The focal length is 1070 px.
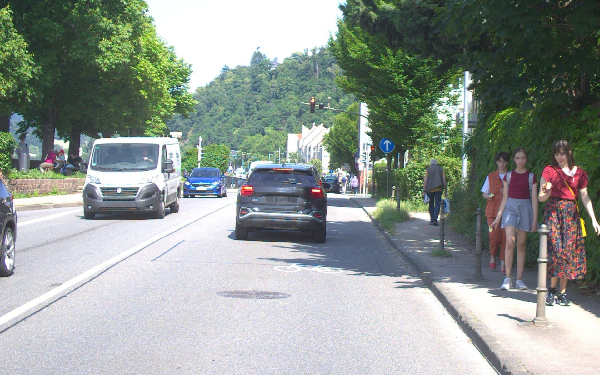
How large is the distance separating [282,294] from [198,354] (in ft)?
13.2

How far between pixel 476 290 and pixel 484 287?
0.40m

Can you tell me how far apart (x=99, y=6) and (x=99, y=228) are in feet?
87.8

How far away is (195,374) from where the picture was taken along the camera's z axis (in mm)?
7501

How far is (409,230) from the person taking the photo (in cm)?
2354

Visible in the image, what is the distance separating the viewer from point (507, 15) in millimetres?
12429

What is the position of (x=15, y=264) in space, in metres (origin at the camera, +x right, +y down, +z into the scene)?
(-3.60, 1.02, 13.63)

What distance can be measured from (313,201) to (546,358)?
40.7 ft

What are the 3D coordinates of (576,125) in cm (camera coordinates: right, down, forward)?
(371, -78, 1427)

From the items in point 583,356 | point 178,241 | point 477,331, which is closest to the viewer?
point 583,356

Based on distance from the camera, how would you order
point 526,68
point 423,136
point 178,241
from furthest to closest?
1. point 423,136
2. point 178,241
3. point 526,68

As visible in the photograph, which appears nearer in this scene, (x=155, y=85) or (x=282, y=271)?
(x=282, y=271)

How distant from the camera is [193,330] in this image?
9.47 meters

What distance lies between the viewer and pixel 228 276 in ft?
45.6

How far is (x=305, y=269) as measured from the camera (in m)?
15.1

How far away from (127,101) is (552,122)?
169ft

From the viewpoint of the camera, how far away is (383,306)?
11467 mm

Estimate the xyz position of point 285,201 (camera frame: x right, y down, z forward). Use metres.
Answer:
(-0.24, 0.33, 20.16)

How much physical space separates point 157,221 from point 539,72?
13336 mm

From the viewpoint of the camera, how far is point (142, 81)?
64.0 m

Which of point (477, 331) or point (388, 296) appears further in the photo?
point (388, 296)

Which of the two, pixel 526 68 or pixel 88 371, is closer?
pixel 88 371

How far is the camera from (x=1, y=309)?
1050 cm
